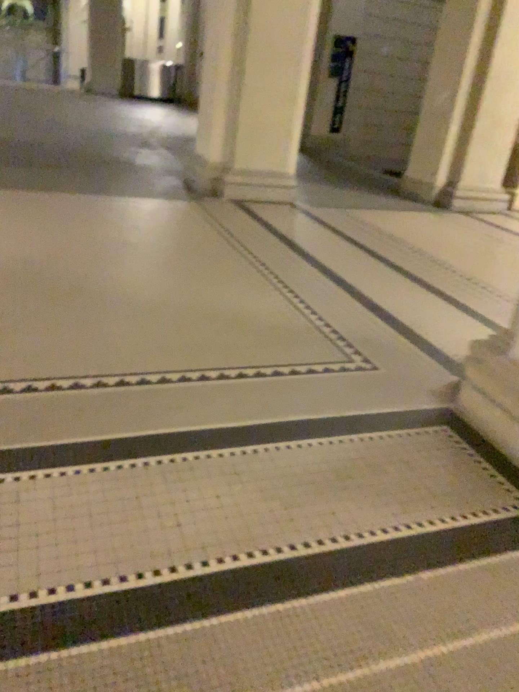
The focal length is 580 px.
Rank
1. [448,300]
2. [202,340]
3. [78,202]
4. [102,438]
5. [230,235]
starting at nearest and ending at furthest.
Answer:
[102,438]
[202,340]
[448,300]
[230,235]
[78,202]

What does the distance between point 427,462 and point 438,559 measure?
0.45m

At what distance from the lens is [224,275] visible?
3467 millimetres

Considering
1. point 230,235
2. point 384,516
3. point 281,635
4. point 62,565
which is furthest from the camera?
point 230,235

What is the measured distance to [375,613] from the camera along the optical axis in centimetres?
136

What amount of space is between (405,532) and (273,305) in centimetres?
169

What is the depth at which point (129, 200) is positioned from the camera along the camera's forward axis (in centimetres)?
489

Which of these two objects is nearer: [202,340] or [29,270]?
[202,340]

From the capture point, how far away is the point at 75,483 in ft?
5.35

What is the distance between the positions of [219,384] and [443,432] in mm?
863

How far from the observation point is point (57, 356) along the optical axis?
7.49ft

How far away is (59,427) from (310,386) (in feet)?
3.19

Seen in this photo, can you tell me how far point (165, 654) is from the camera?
3.94 feet

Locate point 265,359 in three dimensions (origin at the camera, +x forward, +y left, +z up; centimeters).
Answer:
(250, -3, -9)

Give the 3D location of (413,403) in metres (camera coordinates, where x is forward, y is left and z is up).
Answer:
(2.30, -0.62, -0.26)

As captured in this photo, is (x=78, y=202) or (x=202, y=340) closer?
(x=202, y=340)

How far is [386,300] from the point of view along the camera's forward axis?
11.3 feet

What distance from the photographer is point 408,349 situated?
111 inches

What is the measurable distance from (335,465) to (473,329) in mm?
1643

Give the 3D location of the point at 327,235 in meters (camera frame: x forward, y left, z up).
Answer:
(4.68, -0.55, 0.83)

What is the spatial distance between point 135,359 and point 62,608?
3.92 feet

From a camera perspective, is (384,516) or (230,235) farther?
(230,235)

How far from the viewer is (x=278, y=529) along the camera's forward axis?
1571mm
